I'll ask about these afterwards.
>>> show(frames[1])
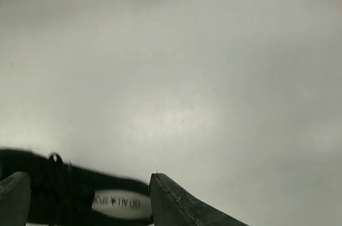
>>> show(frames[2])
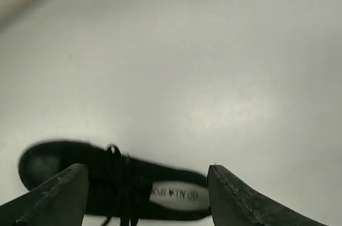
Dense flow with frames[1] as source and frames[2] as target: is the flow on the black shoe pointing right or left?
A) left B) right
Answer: B
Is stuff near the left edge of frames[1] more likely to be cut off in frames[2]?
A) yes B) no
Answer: B
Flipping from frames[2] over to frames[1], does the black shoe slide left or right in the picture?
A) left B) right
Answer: A
